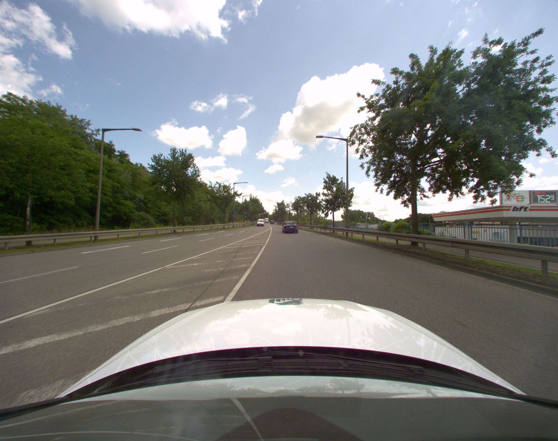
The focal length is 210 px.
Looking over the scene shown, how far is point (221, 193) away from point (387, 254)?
30082 mm

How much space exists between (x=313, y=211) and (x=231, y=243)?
74.0ft

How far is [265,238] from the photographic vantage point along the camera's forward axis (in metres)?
18.2

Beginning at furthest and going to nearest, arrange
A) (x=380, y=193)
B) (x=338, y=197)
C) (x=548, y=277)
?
(x=338, y=197), (x=380, y=193), (x=548, y=277)

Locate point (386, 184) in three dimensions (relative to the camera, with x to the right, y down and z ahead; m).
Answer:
(6.26, -2.07, 12.61)

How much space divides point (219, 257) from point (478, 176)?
10.2 meters

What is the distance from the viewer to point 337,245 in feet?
41.8

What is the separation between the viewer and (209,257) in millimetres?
9038

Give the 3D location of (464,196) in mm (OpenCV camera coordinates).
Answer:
(9855, -1248, 11340)

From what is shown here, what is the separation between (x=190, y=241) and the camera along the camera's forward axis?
1660 cm

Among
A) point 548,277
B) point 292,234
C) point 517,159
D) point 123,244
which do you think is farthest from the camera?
point 292,234

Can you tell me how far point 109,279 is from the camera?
18.7 ft

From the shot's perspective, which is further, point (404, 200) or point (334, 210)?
point (334, 210)

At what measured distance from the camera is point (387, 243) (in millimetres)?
12075

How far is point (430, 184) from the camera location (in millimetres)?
11272

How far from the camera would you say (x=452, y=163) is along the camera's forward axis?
10513mm

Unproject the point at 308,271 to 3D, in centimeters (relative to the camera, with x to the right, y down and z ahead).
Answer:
(79, 157, 638)

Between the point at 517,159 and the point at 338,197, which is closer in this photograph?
the point at 517,159

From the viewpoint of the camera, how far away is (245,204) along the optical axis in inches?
1832

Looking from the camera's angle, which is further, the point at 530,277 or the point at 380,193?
the point at 380,193

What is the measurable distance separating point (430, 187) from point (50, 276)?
1608 centimetres

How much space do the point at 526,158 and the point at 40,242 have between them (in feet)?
92.1

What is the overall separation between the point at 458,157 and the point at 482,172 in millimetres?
2122
